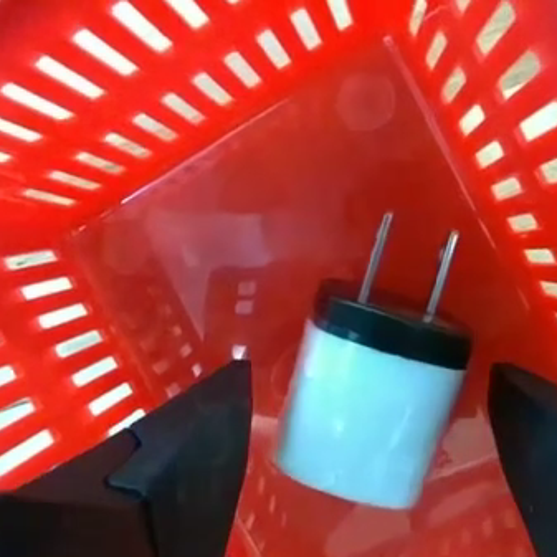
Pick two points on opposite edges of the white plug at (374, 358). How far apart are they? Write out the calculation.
Physical size ~ 3.0 cm
Endpoints: (305, 339), (461, 383)
Size in pixels = sqrt((461 - 305)**2 + (383 - 339)**2) = 162 px
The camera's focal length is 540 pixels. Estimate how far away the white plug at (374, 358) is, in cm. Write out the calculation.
Depth = focal length * physical size / size in pixels = 540 * 3.0 / 162 = 10.0 cm
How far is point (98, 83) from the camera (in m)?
0.098
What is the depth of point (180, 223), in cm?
13.0
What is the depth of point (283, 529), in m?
0.136
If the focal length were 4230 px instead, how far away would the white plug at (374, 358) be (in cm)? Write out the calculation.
Depth = focal length * physical size / size in pixels = 4230 * 3.0 / 162 = 78.3 cm
